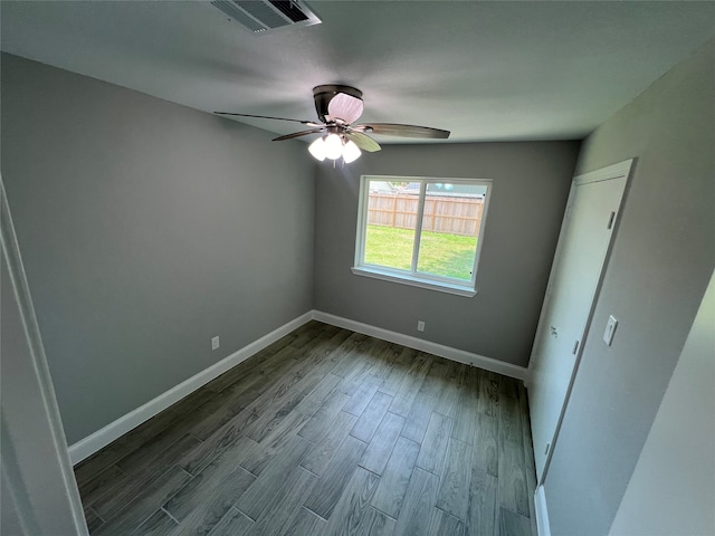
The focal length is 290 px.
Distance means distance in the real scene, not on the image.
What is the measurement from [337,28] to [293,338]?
306 centimetres

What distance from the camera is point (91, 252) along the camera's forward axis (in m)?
1.72

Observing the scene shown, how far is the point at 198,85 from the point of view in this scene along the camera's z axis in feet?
5.27

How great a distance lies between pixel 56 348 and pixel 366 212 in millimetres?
2851

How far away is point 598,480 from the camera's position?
114cm

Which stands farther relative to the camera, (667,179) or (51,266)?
(51,266)

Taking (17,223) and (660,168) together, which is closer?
(660,168)

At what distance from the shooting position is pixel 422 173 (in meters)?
2.99

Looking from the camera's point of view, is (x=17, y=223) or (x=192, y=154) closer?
(x=17, y=223)

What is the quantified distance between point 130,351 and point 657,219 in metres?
2.98

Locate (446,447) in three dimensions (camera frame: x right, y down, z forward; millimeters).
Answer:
(653, 1318, 2113)

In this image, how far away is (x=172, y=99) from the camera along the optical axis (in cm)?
192

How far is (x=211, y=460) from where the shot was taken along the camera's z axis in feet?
6.21

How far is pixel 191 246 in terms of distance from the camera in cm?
229

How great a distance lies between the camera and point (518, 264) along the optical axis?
2.73 metres

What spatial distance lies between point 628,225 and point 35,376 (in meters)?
1.93

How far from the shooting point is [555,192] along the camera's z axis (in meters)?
2.48

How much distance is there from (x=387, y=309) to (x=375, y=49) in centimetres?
275

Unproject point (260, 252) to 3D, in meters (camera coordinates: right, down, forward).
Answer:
(-0.99, -0.16, 2.96)

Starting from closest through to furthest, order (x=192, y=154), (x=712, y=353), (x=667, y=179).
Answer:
(x=712, y=353) < (x=667, y=179) < (x=192, y=154)

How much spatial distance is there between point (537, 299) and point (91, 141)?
11.6 feet

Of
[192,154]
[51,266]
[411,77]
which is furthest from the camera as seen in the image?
[192,154]

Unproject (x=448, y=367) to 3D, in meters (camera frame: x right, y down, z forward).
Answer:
(0.97, 1.06, 3.05)
